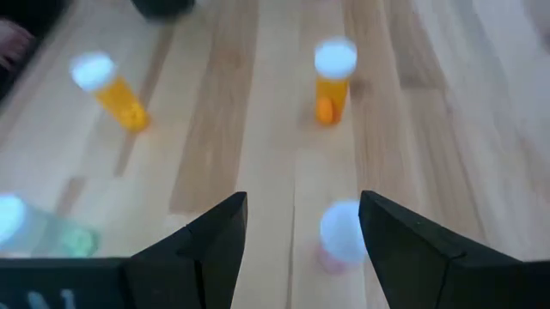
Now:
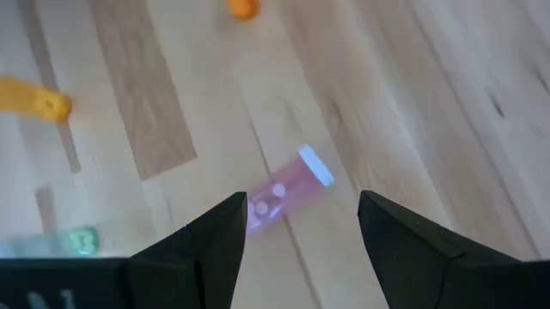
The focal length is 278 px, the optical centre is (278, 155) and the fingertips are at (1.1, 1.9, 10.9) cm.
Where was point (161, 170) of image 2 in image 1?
[192, 210]
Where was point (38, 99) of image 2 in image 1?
[129, 109]
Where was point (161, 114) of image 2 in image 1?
[217, 163]
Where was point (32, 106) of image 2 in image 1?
[120, 111]
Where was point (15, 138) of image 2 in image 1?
[85, 129]
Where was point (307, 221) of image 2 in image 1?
out of view
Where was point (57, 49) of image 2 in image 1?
[164, 81]
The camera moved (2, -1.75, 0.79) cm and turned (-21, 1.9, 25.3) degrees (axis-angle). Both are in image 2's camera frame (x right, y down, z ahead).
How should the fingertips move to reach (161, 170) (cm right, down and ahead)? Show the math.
Same point in image 1: (192, 210)
Lens distortion: small
With the camera's turn undone = (192, 210) rotated by (21, -1.9, -25.3) degrees = (194, 143)
Parallax in x = 194 - 161 = 33 px
Pixels from centre = 194 - 278 = -84 px
Depth = (focal length * move right - pixels from centre * move ahead) / parallax = (278 * 2 - (-84) * 0.79) / 33 = (556 - (-66.36)) / 33 = 622.36 / 33 = 18.9 cm
Right of the camera = (x - centre x) * depth / focal length = (161 - 278) * 18.9 / 278 = -8.0 cm
Down from the camera = (y - centre y) * depth / focal length = (170 - 155) * 18.9 / 278 = 1.0 cm
Offset = (right, down, depth) - fingertips = (-8.0, 1.0, 18.9) - (1.1, 1.9, 10.9) = (-9.1, -0.9, 8.0) cm
Is that point where the fingertips would close? no
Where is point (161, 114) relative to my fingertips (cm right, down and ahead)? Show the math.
Same point in image 1: (217, 163)
Lens distortion: small
With the camera's turn undone = (217, 163) rotated by (21, -1.9, -25.3) degrees = (192, 90)
Parallax in x = 192 - 161 = 31 px
Pixels from centre = 192 - 278 = -86 px
Depth = (focal length * move right - pixels from centre * move ahead) / parallax = (278 * 2 - (-86) * 0.79) / 31 = (556 - (-67.94)) / 31 = 623.94 / 31 = 20.1 cm
Right of the camera = (x - centre x) * depth / focal length = (161 - 278) * 20.1 / 278 = -8.5 cm
Down from the camera = (y - centre y) * depth / focal length = (114 - 155) * 20.1 / 278 = -3.0 cm
Offset = (right, down, depth) - fingertips = (-8.5, -3.0, 20.1) - (1.1, 1.9, 10.9) = (-9.6, -4.9, 9.2) cm
Is that point where the fingertips would close? no
